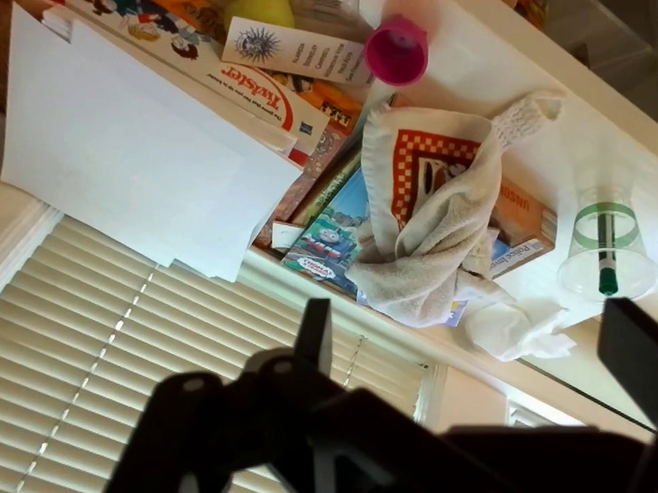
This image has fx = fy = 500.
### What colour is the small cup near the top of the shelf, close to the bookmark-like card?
The small cup is bright pink.

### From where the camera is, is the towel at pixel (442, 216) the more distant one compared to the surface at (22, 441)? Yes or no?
No

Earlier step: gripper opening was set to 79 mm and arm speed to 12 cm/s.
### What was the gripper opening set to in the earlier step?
The gripper opening was set to 79 mm.

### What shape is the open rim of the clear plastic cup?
Round

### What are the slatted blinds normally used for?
Covering a window to control light

